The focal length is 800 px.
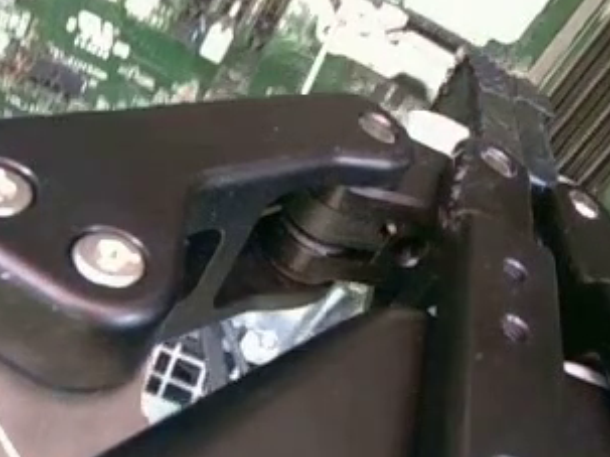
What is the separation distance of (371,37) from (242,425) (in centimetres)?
19.3

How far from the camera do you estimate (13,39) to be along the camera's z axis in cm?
27.1

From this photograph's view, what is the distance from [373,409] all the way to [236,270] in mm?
39

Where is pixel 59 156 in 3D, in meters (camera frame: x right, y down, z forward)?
(-0.023, -0.007, 0.082)

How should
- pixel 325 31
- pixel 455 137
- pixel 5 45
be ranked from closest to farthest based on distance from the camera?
pixel 455 137
pixel 325 31
pixel 5 45

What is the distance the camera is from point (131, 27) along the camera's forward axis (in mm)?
262

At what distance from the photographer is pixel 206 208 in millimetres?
91

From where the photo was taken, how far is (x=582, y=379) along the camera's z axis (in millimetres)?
89

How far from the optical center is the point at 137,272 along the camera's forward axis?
73mm

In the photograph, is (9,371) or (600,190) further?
(600,190)

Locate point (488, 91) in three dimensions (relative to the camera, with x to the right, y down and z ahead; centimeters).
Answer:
(3.4, -2.5, 14.4)

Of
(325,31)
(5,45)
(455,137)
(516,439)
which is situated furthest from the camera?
(5,45)

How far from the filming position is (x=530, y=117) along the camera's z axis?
0.144m

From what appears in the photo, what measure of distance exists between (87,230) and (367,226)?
0.149 feet

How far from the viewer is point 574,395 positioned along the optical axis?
0.086m

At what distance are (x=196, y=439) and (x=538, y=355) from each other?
0.113 ft

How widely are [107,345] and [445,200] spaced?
54mm

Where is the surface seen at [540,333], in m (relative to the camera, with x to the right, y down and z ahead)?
(0.025, 0.011, 0.082)

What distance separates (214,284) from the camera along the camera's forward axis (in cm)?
10.2

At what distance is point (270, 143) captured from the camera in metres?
0.099

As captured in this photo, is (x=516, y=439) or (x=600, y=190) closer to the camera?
(x=516, y=439)

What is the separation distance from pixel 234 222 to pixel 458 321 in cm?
3.2

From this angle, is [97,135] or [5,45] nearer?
[97,135]
